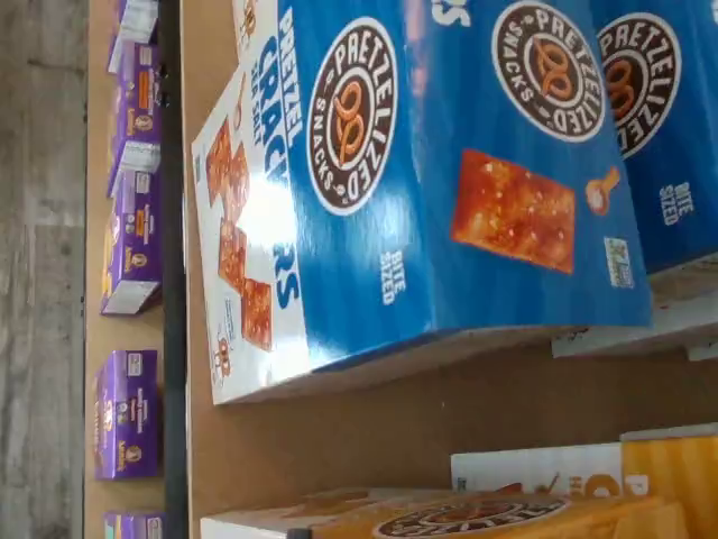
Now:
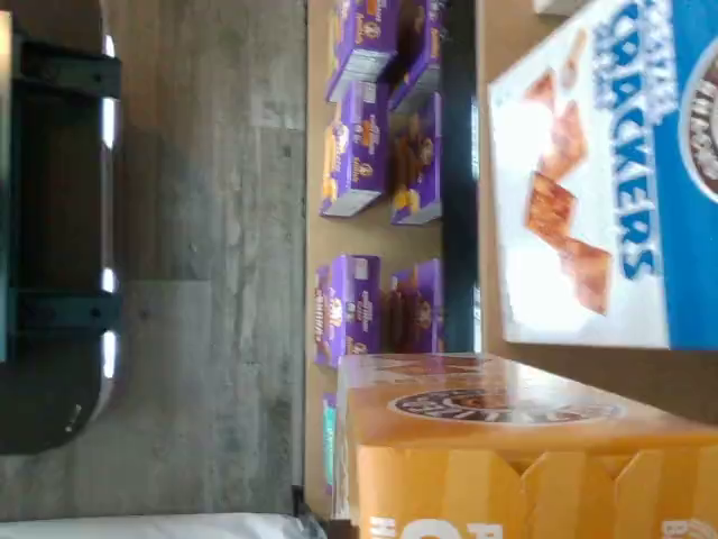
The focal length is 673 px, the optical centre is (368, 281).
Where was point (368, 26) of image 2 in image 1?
[140, 119]
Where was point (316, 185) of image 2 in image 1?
[96, 282]
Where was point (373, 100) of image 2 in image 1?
[146, 190]
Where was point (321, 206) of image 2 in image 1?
[101, 304]
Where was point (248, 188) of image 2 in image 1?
[19, 289]
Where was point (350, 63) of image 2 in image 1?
[124, 156]
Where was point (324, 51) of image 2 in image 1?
[104, 148]
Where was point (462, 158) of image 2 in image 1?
[176, 219]
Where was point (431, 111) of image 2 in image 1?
hidden
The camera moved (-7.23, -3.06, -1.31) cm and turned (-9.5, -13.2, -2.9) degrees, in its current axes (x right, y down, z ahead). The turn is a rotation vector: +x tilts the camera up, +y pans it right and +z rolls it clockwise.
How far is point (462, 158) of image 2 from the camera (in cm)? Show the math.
In image 1: (176, 219)
Lens distortion: small
Corrected for the turn = (176, 219) rotated by (9.5, 13.2, 2.9) degrees = (339, 102)
Shift in x = 339 − 462 = -123 px
Pixels from centre = 339 − 368 = -29 px
Depth = (focal length × move right − pixels from centre × move ahead) / shift = (673 × (-7.23) − (-29) × (-1.31)) / (-123) = (-4865.79 − 37.99) / (-123) = -4903.78 / (-123) = 39.9 cm
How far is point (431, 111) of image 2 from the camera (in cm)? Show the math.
In image 1: hidden, so can't triangulate
Depth ≈ 88.0 cm
